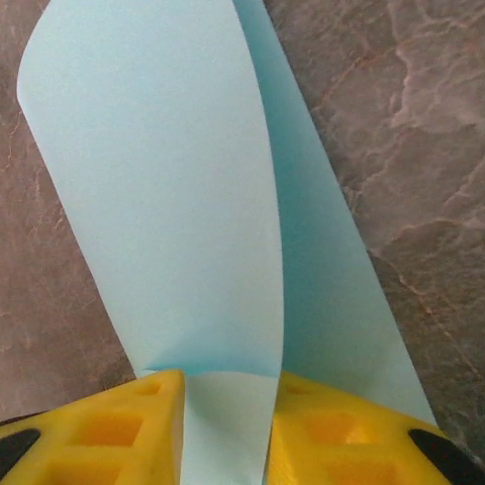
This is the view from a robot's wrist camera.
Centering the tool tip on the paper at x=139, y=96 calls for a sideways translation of 0.9 inches to the left.
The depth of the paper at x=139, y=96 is 4.3 inches.
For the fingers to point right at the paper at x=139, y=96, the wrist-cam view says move up.
